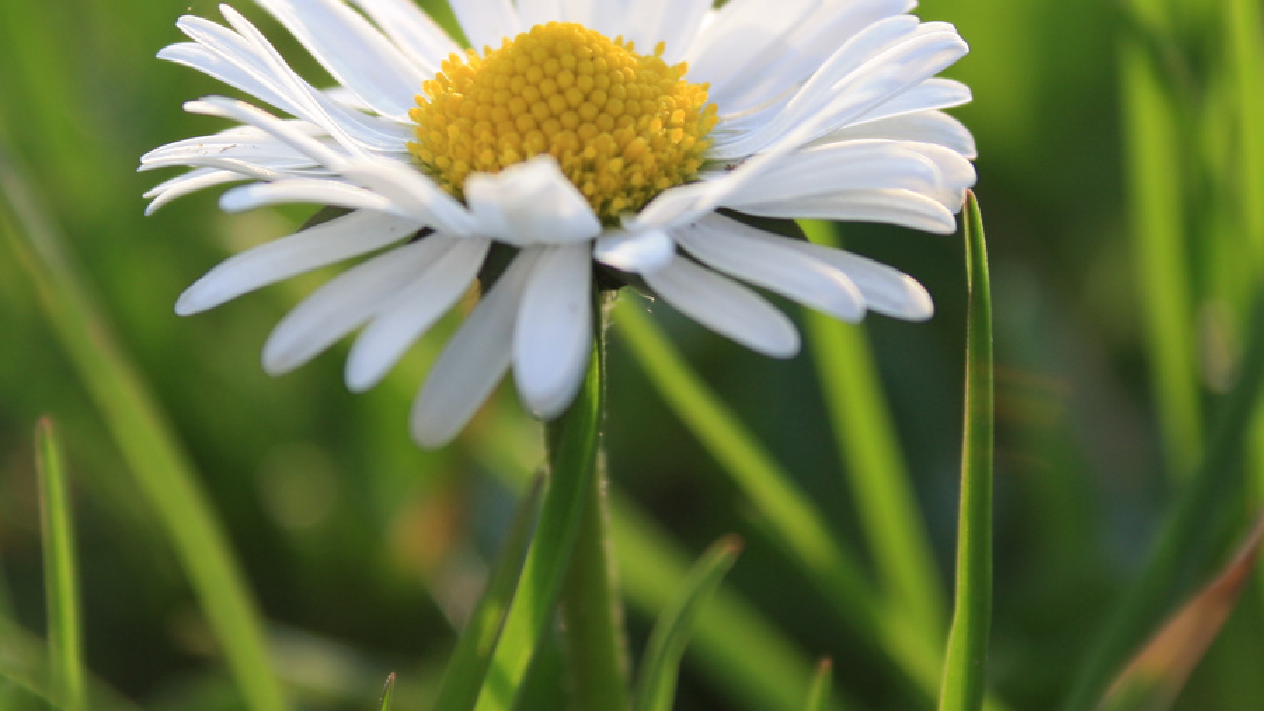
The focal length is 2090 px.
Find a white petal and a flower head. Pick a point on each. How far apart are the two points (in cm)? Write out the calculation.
White petal: at (292, 257), depth ≈ 5.3 cm
Flower head: at (575, 142), depth ≈ 5.6 cm
Offset in the image plane ≈ 0.8 cm
Depth offset = 5.6 − 5.3 = 0.3 cm
Total distance = √(offset in the image plane² + depth offset²) = √(0.8² + 0.3²) = 0.9 cm
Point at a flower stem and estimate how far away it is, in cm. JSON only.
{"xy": [595, 617], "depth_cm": 5.9}
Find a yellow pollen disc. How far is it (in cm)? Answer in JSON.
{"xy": [566, 115], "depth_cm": 5.7}
